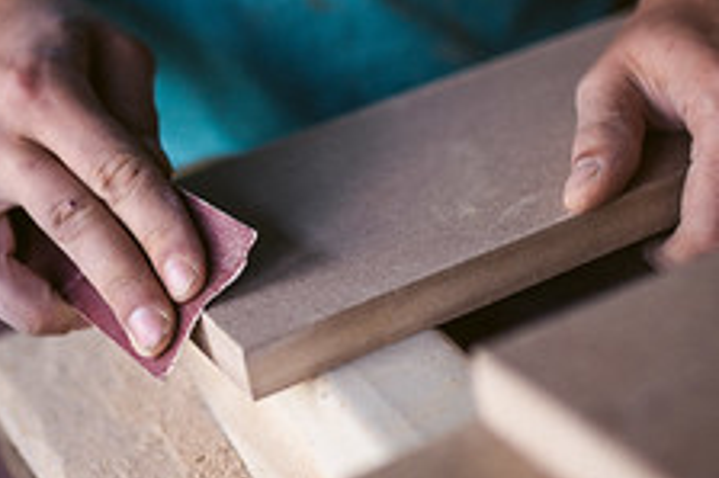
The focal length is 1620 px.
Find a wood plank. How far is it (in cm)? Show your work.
Pixel: (415, 216)
Edges: (197, 332), (678, 139)
Apparent size = sqrt((678 - 197)^2 + (332 - 139)^2) = 518 px
Real size ≈ 19.7 cm
Depth = focal length * real size / apparent size = 1620 * 19.7 / 518 = 61.6 cm
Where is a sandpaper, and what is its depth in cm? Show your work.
Pixel: (219, 277)
Edges: (69, 303), (255, 242)
Apparent size = sqrt((255 - 69)^2 + (303 - 242)^2) = 196 px
Real size ≈ 7.3 cm
Depth = focal length * real size / apparent size = 1620 * 7.3 / 196 = 60.3 cm
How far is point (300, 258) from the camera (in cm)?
60.6
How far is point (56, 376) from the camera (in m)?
0.68
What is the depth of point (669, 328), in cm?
48.6
